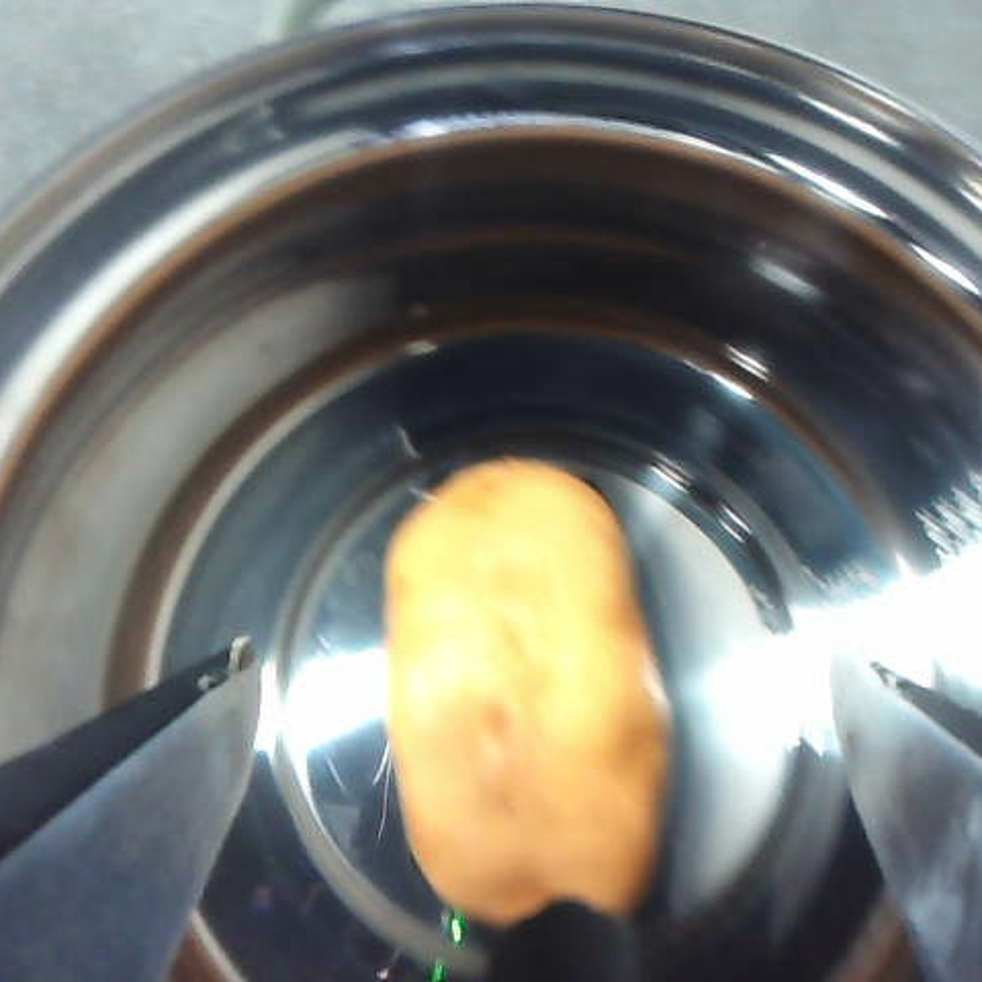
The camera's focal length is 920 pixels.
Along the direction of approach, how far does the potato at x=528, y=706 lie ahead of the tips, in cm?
~3.3 centimetres
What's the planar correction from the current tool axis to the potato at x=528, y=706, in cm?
0.4 centimetres left; 2.9 centimetres down
